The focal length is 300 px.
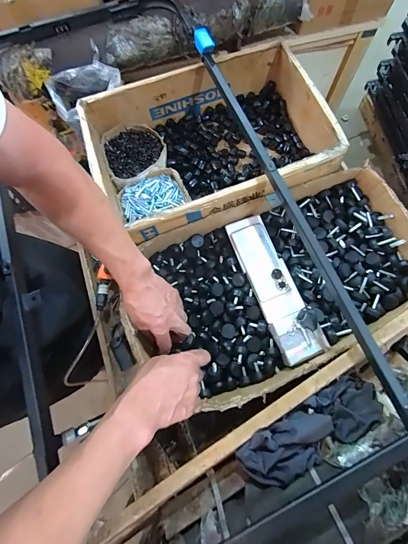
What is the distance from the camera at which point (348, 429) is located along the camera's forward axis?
1.587 ft

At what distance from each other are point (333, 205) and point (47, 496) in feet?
2.20

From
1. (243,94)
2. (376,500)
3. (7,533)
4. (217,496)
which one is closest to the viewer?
(7,533)

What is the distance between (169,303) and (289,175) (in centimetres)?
34.9

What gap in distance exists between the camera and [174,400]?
458mm

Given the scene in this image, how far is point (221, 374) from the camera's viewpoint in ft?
2.02

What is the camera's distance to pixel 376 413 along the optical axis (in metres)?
0.48

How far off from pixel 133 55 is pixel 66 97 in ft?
0.72

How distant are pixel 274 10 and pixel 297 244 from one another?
0.70m

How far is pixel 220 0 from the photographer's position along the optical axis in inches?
26.17

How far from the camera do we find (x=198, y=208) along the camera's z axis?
0.58 m

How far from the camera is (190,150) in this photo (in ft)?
2.44

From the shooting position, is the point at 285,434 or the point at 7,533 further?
the point at 285,434

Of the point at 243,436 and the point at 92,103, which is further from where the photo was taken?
the point at 92,103

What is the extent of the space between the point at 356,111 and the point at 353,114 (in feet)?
0.09

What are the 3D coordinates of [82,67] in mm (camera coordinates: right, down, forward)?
(-298, -507, 680)

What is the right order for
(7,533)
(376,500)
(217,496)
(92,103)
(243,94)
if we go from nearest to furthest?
(7,533) < (376,500) < (217,496) < (92,103) < (243,94)

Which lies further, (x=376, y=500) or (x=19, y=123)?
(x=376, y=500)

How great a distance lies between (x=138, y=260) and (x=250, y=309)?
0.846 ft

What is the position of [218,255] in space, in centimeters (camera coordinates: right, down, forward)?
(3.5, -4.5, 67.1)

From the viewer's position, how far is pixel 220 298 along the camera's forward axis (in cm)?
65.4

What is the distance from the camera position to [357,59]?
38.64 inches

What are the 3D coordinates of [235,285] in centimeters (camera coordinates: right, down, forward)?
(7.0, 1.9, 65.5)
